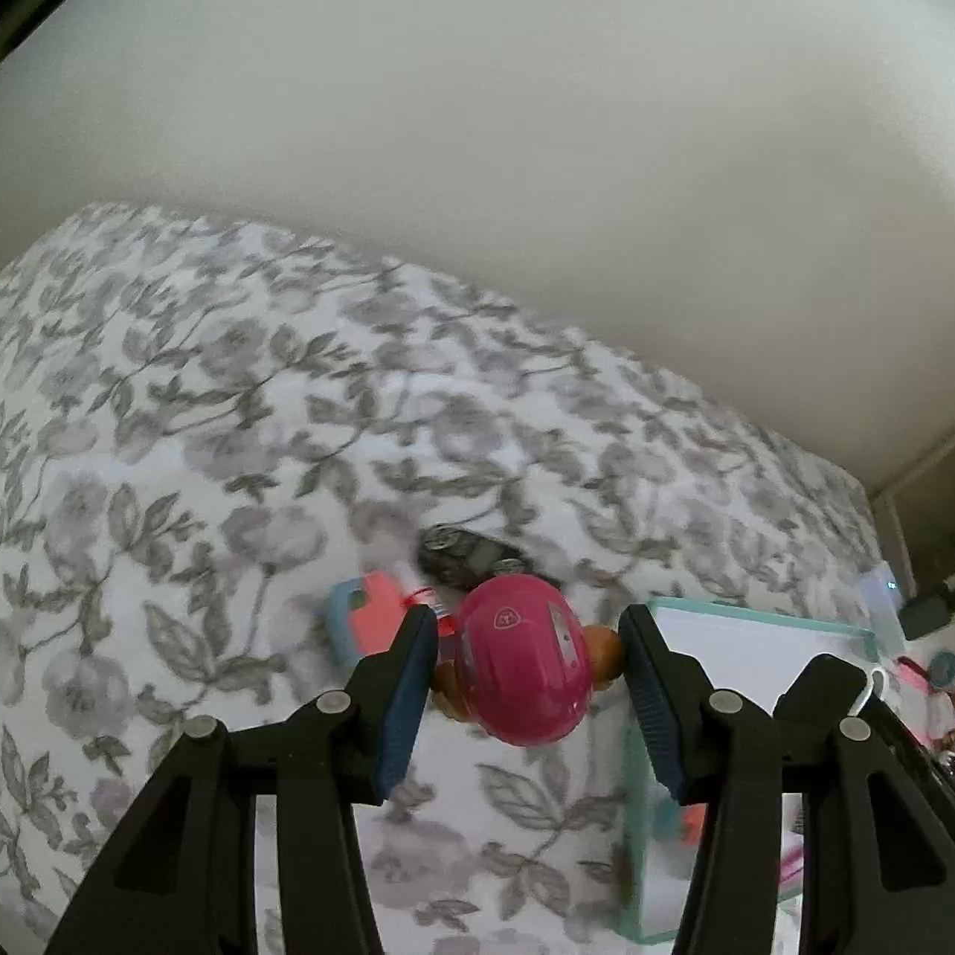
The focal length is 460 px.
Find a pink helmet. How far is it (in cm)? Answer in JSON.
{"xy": [523, 671], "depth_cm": 9.0}
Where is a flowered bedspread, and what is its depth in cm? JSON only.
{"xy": [184, 426], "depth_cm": 26.0}
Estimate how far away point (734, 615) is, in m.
0.31
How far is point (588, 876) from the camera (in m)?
0.20
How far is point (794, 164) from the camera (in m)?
0.30
